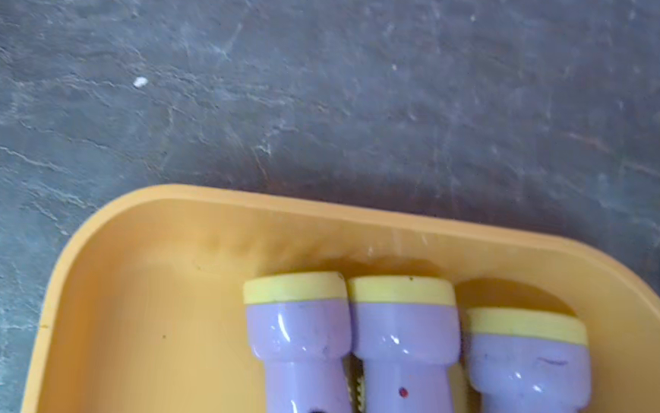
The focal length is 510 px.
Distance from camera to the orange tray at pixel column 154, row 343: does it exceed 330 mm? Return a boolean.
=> False
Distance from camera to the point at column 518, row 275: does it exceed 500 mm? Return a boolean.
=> False
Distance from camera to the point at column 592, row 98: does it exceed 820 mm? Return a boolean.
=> False
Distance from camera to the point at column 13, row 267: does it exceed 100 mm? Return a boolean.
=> True
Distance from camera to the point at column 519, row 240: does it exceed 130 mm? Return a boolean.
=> True
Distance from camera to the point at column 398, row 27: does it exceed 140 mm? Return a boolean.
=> True
